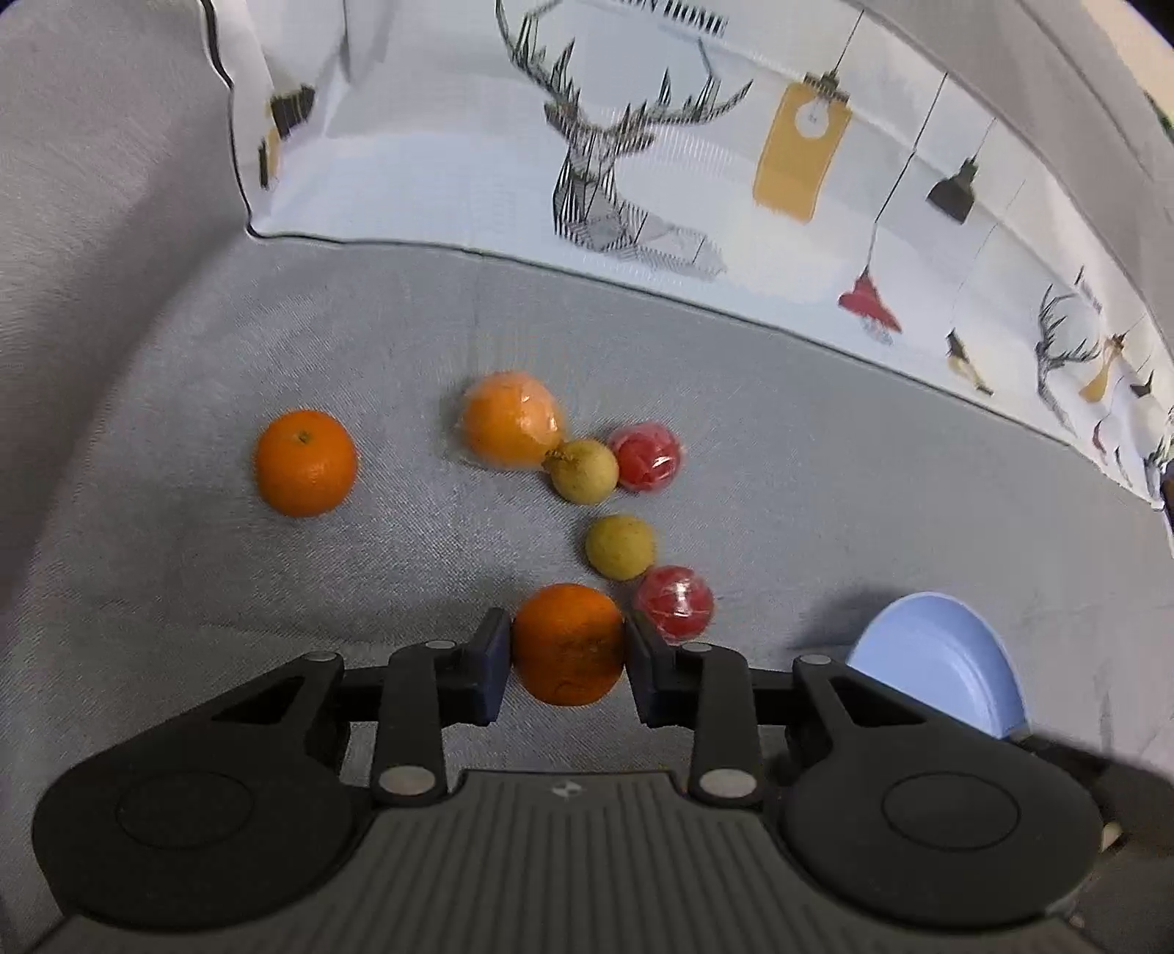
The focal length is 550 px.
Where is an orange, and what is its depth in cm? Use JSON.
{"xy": [569, 643], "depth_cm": 13.7}
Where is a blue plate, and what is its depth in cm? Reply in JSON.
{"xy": [946, 660], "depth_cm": 25.5}
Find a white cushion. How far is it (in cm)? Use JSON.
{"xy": [660, 147], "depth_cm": 33.2}
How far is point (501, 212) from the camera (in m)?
0.30
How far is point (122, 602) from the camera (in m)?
0.15
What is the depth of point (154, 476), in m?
0.17
